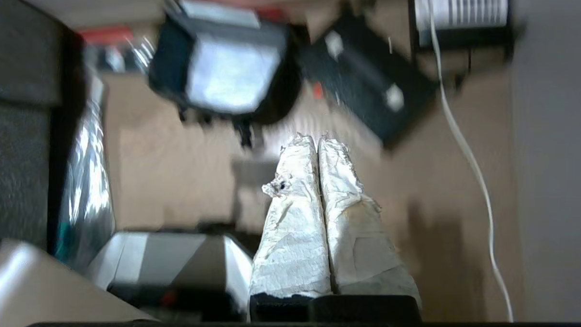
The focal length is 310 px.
- What depth would a depth sensor at the camera report for the point at 490,154, in centimeters? Just the number.
= 73.0
- How far off is the point at 85,150 from the point at 511,236, in centimeters? Just the number.
= 116.6
- What's the camera depth reading for the point at 511,236, in centimeters? Just the number.
= 72.3
- The point at 85,150 nearer to the lens than the point at 291,44? Return a boolean.
= false
